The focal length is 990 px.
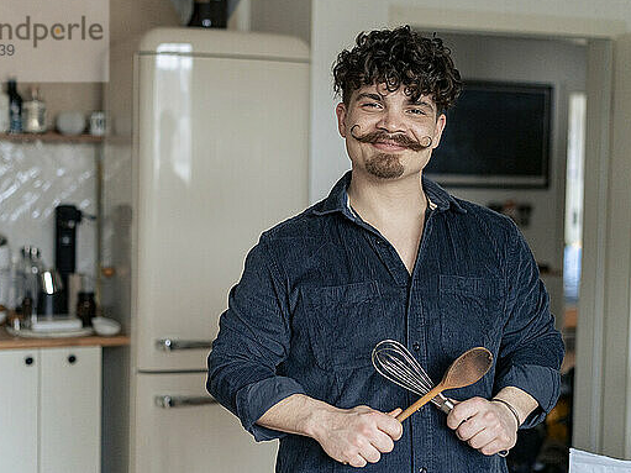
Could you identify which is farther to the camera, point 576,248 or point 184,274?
point 576,248

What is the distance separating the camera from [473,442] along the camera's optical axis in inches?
64.7

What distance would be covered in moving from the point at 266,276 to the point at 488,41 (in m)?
3.96

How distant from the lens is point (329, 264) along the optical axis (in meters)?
1.80

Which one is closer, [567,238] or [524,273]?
[524,273]

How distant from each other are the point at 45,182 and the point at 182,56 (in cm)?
106

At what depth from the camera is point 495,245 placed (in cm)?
186

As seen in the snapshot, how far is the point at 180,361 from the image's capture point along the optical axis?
3.15m

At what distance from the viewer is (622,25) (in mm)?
3569

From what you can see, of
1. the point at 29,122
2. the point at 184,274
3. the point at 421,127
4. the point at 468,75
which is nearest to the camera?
the point at 421,127

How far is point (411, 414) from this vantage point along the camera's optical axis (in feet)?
5.62

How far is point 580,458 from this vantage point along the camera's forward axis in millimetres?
2434

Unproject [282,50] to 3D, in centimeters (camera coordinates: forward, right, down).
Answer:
(318, -11, -60)

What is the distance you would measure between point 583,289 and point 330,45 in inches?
52.4

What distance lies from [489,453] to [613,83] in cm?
227

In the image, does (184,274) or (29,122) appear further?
(29,122)

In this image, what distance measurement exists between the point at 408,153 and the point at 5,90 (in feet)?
8.01

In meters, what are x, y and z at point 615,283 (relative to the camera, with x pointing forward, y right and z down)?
(3.55, 1.07, 0.17)

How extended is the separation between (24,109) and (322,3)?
4.13 ft

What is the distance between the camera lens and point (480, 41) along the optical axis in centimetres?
541

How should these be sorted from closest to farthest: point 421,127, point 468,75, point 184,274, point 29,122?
point 421,127, point 184,274, point 29,122, point 468,75

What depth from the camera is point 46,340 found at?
3.28 metres

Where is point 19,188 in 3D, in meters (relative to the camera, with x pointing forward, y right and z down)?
(3.82, -1.15, -0.19)
